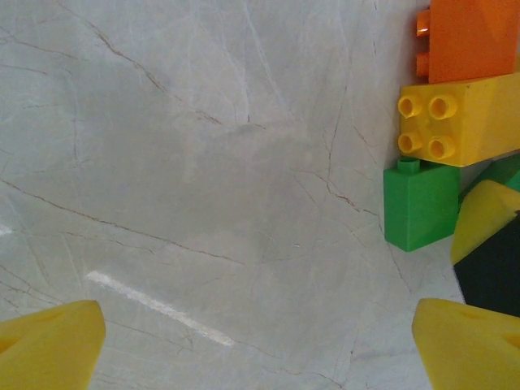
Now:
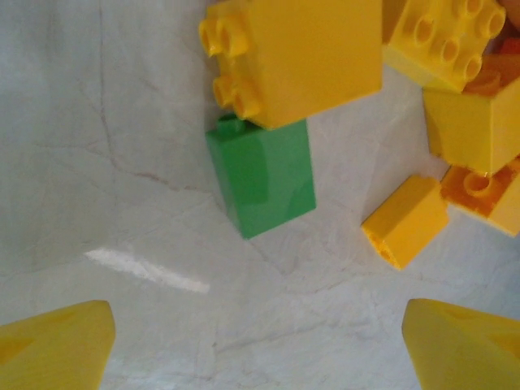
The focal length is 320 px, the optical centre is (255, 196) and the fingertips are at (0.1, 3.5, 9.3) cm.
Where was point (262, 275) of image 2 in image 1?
[396, 291]
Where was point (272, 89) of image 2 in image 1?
[466, 141]
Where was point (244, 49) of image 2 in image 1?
[451, 115]
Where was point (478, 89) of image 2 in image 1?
out of view
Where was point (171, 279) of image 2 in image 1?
[337, 284]
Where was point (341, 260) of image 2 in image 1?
[451, 288]
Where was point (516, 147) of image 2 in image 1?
out of view
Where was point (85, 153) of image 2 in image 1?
[314, 178]
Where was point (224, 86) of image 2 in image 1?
[414, 138]
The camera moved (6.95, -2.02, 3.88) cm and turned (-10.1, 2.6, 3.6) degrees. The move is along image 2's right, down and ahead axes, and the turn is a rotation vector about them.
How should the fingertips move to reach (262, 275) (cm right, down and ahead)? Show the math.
Match in image 1: (396, 291)
Lens distortion: small
Corrected for the turn = (396, 291) rotated by (10.1, -2.6, -3.6) degrees = (378, 223)
Disparity in x = 378 - 262 = 116 px
Pixels from centre = 378 - 255 = 123 px
Depth = (focal length * move right - pixels from centre * move ahead) / disparity = (320 * 6.95 - 123 * 3.88) / 116 = (2224 - 477.24) / 116 = 1746.76 / 116 = 15.1 cm
Right of the camera = (x - centre x) * depth / focal length = (262 - 255) * 15.1 / 320 = 0.3 cm
Down from the camera = (y - centre y) * depth / focal length = (275 - 196) * 15.1 / 320 = 3.7 cm
Offset = (right, down, depth) - fingertips = (0.3, 3.7, 15.1) - (0.1, 3.5, 9.3) = (0.2, 0.2, 5.8) cm
Between the fingers? no
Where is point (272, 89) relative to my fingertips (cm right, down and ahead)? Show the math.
Match in image 1: (466, 141)
Lens distortion: small
Corrected for the turn = (466, 141) rotated by (10.1, -2.6, -3.6) degrees = (450, 70)
Disparity in x = 450 - 272 = 178 px
Pixels from centre = 450 - 255 = 195 px
Depth = (focal length * move right - pixels from centre * move ahead) / disparity = (320 * 6.95 - 195 * 3.88) / 178 = (2224 - 756.6) / 178 = 1467.4 / 178 = 8.2 cm
Right of the camera = (x - centre x) * depth / focal length = (272 - 255) * 8.2 / 320 = 0.4 cm
Down from the camera = (y - centre y) * depth / focal length = (89 - 196) * 8.2 / 320 = -2.7 cm
Offset = (right, down, depth) - fingertips = (0.4, -2.7, 8.2) - (0.1, 3.5, 9.3) = (0.3, -6.2, -1.1) cm
Between the fingers? no
